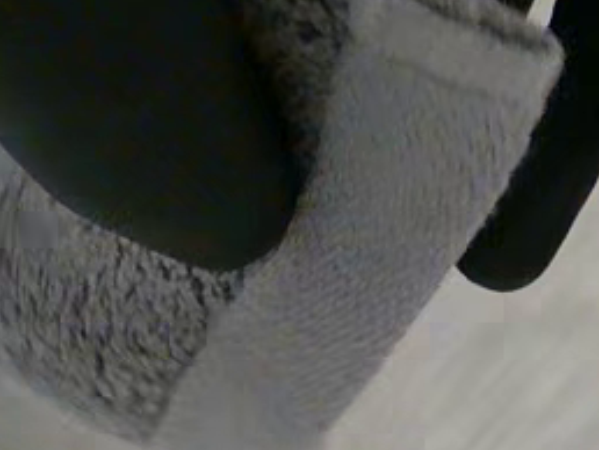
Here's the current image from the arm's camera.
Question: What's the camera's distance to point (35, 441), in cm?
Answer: Approximately 59.4 cm

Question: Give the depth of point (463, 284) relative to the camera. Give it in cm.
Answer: Approximately 52.8 cm

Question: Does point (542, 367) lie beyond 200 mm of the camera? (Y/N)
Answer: Y

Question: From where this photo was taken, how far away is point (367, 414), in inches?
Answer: Approximately 21.0 in

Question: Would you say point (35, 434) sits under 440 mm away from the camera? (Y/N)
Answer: N

